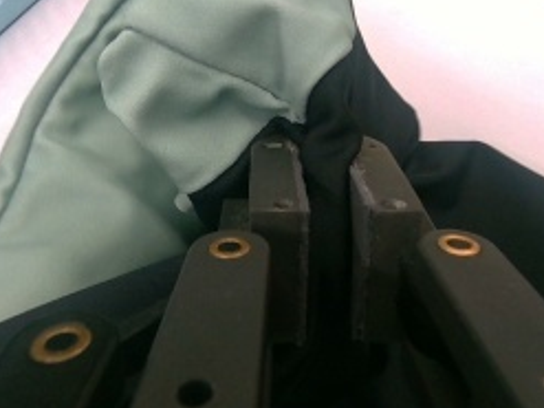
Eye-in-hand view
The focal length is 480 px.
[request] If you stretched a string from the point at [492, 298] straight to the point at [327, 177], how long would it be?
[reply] 44 millimetres
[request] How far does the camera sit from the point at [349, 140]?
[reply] 107 millimetres
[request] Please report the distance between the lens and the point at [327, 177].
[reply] 100 millimetres
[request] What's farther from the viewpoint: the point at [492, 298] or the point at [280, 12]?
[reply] the point at [280, 12]
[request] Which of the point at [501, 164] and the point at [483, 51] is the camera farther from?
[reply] the point at [483, 51]
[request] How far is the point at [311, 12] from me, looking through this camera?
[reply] 116 millimetres
